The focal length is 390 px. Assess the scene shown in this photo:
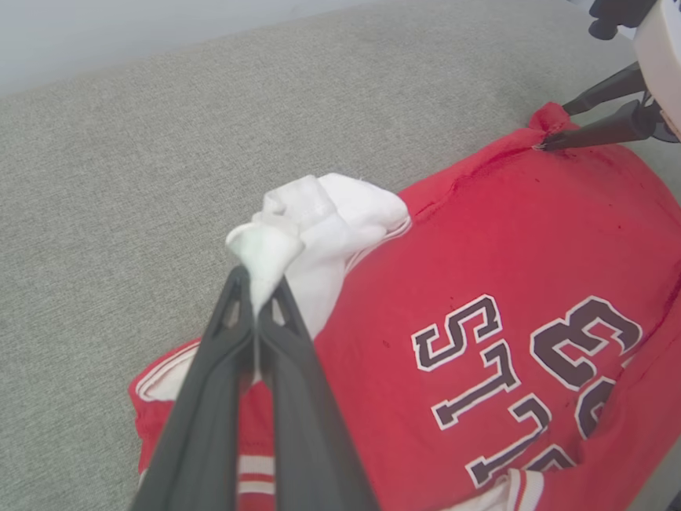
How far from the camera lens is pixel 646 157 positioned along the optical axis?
1.302ft

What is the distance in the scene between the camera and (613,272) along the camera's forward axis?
30.9cm

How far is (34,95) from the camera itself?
285 millimetres

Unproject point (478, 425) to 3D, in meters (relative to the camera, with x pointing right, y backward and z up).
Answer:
(0.075, -0.229, -0.094)

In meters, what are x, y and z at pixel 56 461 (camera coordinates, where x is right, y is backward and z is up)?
(-0.137, -0.166, -0.102)

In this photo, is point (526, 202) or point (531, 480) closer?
point (531, 480)

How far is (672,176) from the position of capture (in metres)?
0.394

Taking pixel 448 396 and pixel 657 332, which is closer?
pixel 448 396

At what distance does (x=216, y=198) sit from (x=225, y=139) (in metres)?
0.059

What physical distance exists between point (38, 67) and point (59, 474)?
0.487m

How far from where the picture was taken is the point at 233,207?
0.257m

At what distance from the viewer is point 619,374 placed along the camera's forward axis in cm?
26.6

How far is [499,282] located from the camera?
0.910 feet

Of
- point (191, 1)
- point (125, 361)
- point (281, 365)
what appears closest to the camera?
point (281, 365)

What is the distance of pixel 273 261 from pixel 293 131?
242 millimetres

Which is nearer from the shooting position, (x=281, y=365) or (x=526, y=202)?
(x=281, y=365)

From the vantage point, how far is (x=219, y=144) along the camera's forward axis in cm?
28.5

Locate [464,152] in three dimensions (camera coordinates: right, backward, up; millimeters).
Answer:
(99, -332, 84)

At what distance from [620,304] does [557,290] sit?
0.156ft

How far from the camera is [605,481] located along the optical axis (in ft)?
0.743

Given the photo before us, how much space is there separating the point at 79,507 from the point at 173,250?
143mm

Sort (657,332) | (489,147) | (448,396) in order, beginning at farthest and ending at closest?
(489,147)
(657,332)
(448,396)

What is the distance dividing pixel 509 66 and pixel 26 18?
21.05 inches
